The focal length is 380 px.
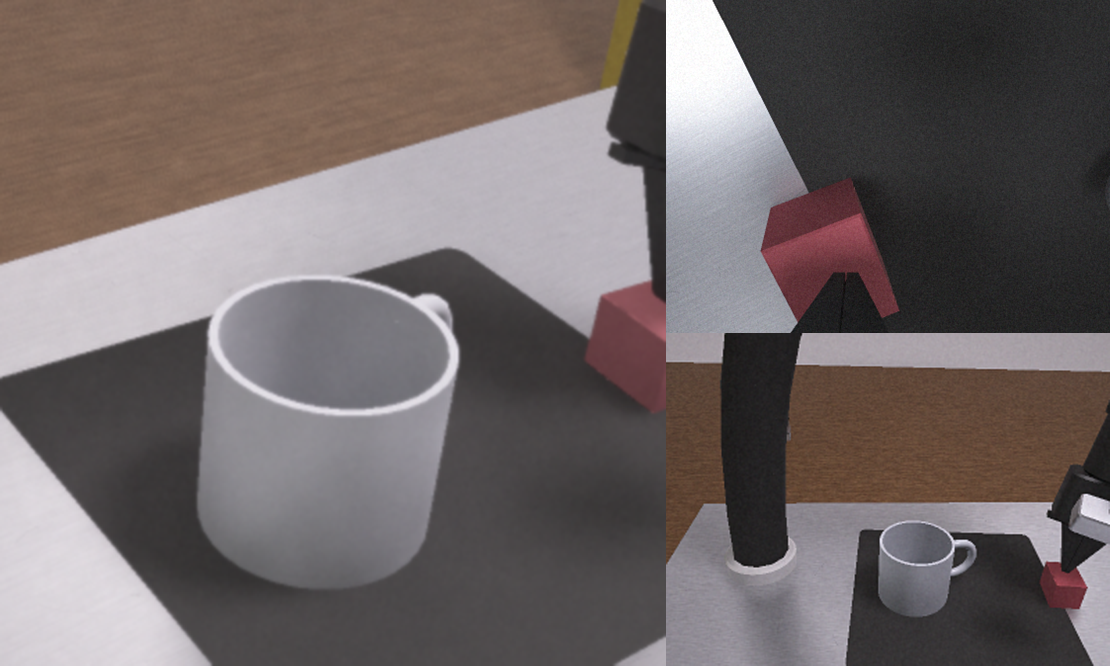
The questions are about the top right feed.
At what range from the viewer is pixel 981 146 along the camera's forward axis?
0.17 metres

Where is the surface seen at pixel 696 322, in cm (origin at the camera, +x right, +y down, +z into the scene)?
(-8.6, 7.0, 16.8)

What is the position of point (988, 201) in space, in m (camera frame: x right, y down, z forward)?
(0.046, 0.016, 0.176)

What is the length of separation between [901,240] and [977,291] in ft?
0.17

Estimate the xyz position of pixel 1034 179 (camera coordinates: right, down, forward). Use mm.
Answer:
(67, 6, 177)

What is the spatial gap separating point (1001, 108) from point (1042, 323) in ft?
0.40

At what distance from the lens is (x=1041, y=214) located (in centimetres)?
18.4

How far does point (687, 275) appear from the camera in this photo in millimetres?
160

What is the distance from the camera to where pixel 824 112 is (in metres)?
0.15

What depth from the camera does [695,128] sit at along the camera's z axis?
0.14 metres

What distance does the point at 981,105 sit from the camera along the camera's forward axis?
0.16m

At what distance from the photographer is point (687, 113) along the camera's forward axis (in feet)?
0.46

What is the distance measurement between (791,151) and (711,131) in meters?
0.03

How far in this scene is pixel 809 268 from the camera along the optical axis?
0.421 ft

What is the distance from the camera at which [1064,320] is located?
209mm
